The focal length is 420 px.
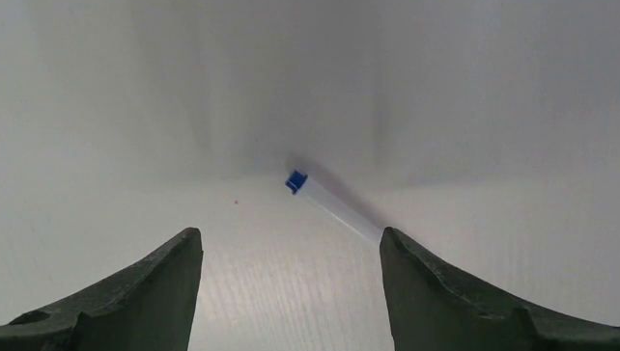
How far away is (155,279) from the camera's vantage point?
95mm

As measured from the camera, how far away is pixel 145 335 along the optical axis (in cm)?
8.9

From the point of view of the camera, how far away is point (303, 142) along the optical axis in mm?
167

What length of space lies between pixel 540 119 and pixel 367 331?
0.115 metres

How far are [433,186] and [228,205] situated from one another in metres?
0.085

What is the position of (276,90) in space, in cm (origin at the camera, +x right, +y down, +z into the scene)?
(-1.3, -3.3, 16.1)

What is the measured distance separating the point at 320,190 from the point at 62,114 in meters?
0.109

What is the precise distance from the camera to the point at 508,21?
153 millimetres

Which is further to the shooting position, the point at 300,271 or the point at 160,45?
the point at 300,271

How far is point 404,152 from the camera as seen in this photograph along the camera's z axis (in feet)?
0.548

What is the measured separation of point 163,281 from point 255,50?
94 mm

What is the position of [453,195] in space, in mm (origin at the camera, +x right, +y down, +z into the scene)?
(58, 8, 171)

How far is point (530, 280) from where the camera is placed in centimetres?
18.1

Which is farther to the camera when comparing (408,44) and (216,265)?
(216,265)

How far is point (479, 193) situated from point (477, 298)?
94 mm

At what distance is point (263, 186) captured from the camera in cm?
17.2

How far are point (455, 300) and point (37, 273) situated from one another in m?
0.187

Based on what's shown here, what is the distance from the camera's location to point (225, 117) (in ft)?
0.540

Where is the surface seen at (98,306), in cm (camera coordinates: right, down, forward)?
(-4.1, 2.5, 7.8)

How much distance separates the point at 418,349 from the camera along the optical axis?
0.104 metres

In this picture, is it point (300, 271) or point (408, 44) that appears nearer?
point (408, 44)
